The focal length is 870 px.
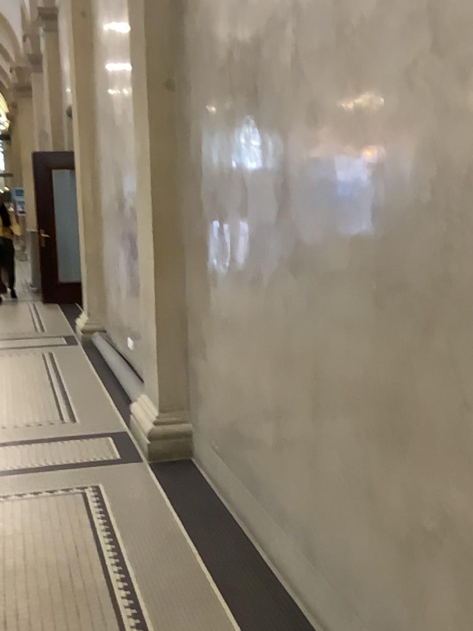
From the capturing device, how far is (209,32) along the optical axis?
4124mm

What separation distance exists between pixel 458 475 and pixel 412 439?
239 mm

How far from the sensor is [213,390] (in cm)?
446

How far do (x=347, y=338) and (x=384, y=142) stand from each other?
633 mm

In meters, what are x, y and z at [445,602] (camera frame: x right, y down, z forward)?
(0.52, 0.72, 2.15)

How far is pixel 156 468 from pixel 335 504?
7.22 ft

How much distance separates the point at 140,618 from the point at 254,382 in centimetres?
109

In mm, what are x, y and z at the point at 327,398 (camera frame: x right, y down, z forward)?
(305, 279, 2892)

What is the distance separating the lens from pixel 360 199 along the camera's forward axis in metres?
2.55

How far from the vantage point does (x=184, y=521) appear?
4.11 m

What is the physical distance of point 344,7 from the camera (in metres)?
2.57

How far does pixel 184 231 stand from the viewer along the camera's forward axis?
493 cm

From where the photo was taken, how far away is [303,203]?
3016mm

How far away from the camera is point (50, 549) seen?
3.79 m

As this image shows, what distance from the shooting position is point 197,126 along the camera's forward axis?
179 inches

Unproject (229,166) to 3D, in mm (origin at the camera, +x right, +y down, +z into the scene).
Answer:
(-29, -657, 3854)
